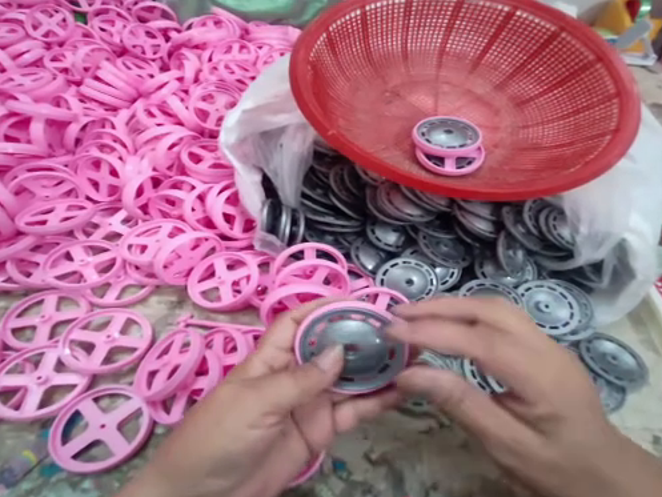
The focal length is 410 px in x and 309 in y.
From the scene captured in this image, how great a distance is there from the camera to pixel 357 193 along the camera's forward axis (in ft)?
1.314

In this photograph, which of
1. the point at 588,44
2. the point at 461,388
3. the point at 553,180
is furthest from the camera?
the point at 588,44

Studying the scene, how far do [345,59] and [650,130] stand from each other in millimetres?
340

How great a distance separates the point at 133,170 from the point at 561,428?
41.6 cm

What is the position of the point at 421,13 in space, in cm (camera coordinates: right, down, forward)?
(9.2, -31.4, 36.8)

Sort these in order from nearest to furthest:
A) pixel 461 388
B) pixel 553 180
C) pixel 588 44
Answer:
pixel 461 388 → pixel 553 180 → pixel 588 44

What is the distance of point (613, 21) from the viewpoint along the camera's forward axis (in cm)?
81.9

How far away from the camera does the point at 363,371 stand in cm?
25.4

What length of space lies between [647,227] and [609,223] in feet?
0.153

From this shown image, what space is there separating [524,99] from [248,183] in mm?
310

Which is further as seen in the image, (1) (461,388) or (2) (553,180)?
(2) (553,180)

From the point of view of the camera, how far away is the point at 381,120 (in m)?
0.404

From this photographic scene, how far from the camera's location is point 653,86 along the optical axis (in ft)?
2.377

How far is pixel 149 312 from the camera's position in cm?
39.5

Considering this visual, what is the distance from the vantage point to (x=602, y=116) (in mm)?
341

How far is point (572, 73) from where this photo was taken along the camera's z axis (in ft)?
1.190

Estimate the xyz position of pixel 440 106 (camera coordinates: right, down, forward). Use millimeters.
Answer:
(117, -201, 414)

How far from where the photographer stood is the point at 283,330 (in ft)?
0.856

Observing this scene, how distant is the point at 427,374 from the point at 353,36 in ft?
1.259

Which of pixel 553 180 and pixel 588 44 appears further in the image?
pixel 588 44

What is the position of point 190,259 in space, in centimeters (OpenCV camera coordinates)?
(-12.6, 1.1, 38.1)

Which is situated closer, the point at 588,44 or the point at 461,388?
the point at 461,388

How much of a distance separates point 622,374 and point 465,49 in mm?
432
